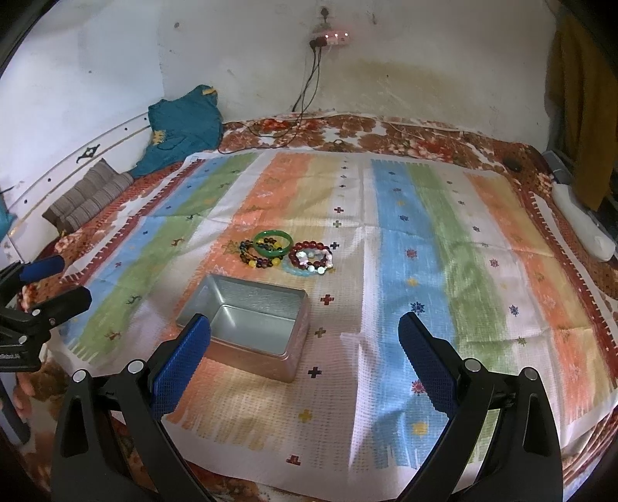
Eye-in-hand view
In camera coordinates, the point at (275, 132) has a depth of 91.7cm.
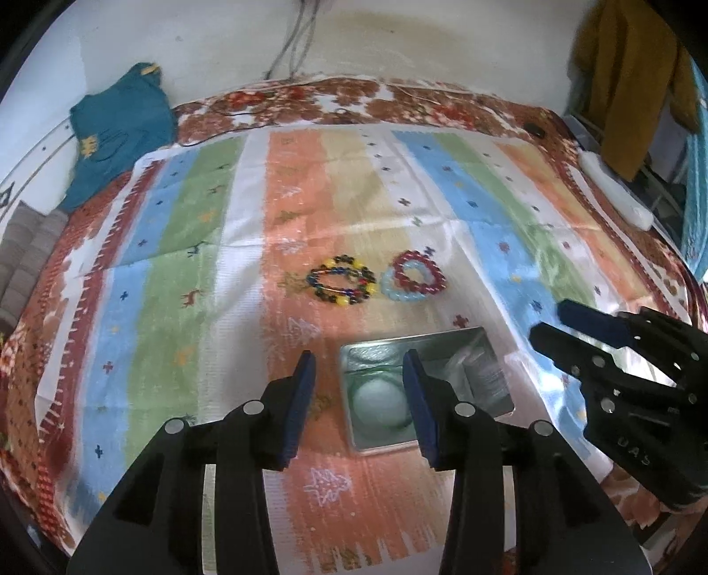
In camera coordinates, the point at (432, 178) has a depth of 49.3cm.
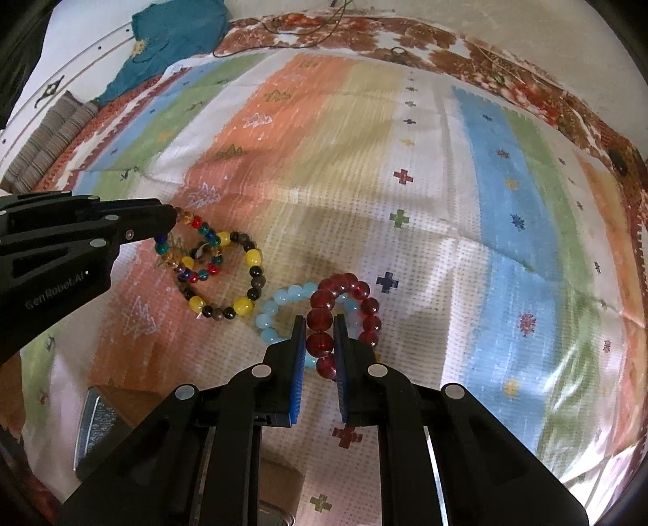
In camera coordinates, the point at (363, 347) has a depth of 9.5cm.
